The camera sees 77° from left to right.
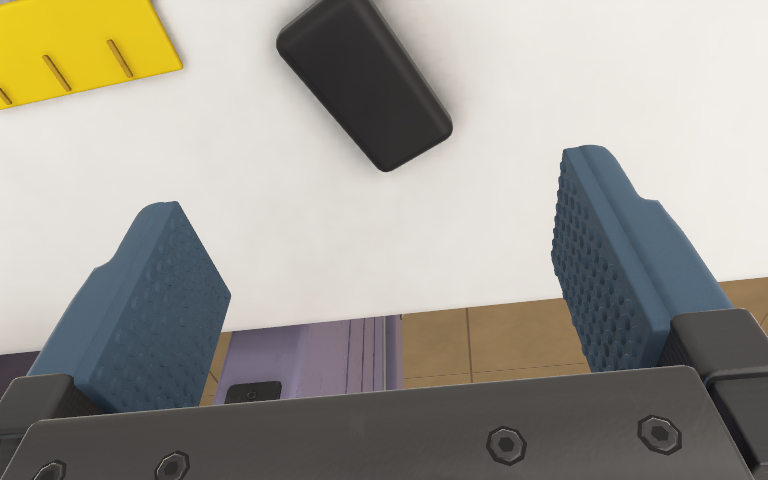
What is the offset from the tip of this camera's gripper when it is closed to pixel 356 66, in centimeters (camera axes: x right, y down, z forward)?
(-0.7, -5.8, 3.7)

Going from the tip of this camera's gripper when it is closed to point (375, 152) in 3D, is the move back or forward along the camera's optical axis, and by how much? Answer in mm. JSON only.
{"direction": "forward", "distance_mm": 61}

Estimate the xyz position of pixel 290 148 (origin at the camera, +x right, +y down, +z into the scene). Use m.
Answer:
(-0.040, -0.039, 0.207)

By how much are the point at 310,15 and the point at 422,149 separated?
0.064 m

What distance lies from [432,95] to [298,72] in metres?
0.049

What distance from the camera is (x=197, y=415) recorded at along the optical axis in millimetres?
69

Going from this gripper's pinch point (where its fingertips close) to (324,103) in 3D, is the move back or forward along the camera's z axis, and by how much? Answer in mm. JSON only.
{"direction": "forward", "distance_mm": 47}

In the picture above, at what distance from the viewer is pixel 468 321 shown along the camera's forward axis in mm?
1500

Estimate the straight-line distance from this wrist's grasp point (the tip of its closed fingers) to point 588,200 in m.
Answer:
0.055

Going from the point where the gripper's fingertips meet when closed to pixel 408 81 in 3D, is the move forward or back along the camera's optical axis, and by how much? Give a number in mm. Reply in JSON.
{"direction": "forward", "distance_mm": 41}

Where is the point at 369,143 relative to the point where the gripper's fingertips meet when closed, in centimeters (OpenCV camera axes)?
(-0.3, -3.5, 5.8)

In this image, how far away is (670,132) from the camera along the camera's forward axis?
202mm

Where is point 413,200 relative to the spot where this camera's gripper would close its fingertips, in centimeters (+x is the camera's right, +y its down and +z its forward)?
(1.6, -1.6, 9.5)

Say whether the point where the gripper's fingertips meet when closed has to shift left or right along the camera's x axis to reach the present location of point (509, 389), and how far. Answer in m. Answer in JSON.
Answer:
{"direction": "right", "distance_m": 0.019}

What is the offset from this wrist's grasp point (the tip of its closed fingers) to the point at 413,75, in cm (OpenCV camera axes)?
(1.3, -5.6, 4.1)

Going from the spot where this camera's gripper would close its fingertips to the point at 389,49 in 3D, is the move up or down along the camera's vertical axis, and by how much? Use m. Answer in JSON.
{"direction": "up", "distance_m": 0.062}

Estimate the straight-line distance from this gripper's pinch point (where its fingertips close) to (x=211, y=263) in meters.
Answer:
0.047

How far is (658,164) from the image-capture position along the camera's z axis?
0.699 ft

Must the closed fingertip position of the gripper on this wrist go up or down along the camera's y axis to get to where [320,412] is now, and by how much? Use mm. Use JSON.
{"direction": "down", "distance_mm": 26}

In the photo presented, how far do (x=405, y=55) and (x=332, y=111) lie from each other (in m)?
0.033
